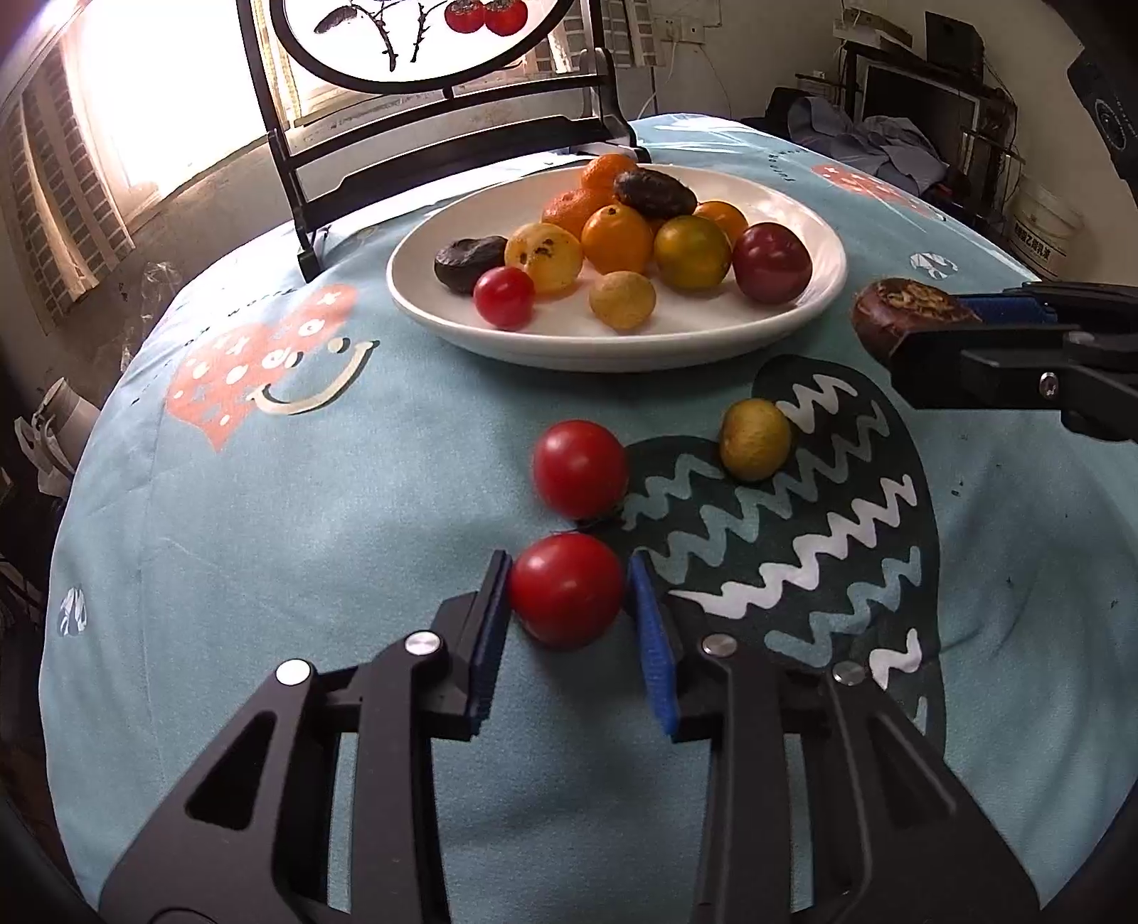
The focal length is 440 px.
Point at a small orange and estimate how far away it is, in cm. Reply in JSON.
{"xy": [618, 235], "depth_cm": 19.4}
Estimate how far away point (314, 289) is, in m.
0.271
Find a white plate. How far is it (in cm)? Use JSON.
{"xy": [685, 315], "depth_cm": 19.2}
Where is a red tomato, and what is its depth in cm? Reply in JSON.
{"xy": [567, 582], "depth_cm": 10.2}
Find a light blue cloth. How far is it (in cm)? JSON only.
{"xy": [318, 537], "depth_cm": 14.0}
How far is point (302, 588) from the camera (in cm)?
12.7
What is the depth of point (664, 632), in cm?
8.3
